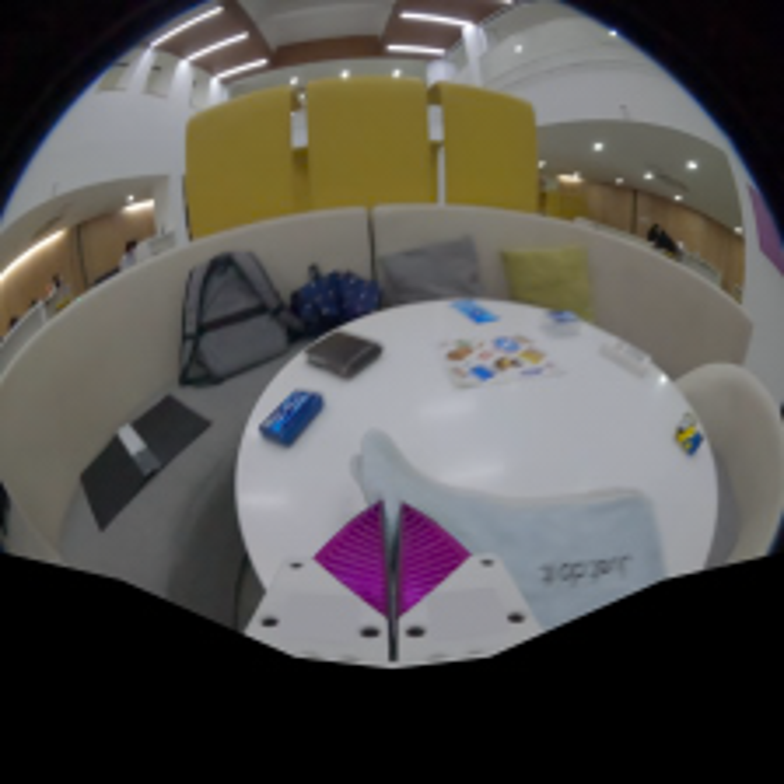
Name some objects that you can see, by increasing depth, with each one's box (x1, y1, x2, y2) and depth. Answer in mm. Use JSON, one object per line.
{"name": "blue package", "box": [259, 392, 322, 448], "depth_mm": 390}
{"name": "colorful sticker sheet", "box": [441, 336, 564, 388], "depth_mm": 532}
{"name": "blue package", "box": [452, 301, 497, 322], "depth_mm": 692}
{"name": "gray backpack", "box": [178, 252, 301, 385], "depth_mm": 948}
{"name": "dark blue bag", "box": [290, 266, 382, 336], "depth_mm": 1090}
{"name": "yellow-green pillow", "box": [500, 245, 595, 322], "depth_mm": 1102}
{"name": "gray pillow", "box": [378, 238, 483, 304], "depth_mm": 1158}

